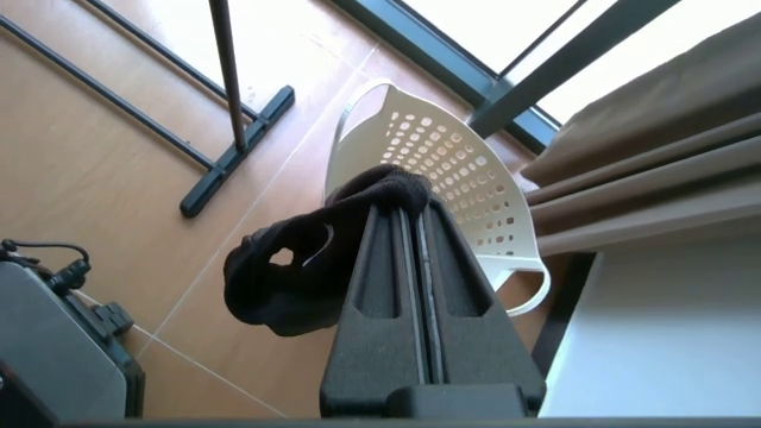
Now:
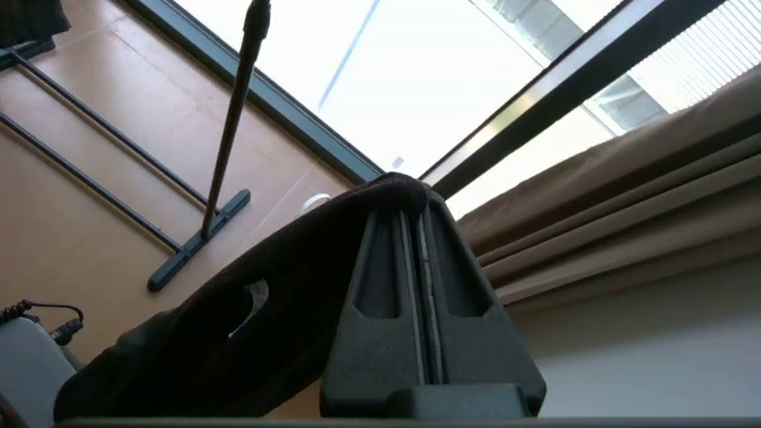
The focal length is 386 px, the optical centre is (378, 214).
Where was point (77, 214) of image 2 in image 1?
[92, 128]
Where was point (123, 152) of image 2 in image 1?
[138, 54]
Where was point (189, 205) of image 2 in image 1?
[222, 110]
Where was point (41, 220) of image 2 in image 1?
[51, 136]
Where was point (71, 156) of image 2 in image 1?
[78, 60]
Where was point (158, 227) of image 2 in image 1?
[187, 142]
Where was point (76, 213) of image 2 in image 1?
[91, 127]
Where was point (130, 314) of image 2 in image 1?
[163, 243]
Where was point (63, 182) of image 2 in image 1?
[72, 91]
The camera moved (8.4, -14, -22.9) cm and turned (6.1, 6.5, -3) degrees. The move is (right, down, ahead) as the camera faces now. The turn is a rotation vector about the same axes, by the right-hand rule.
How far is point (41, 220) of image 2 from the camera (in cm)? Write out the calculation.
Same point in image 1: (51, 136)
Lens distortion: too large to triangulate
Depth by eye ≈ 97.5 cm
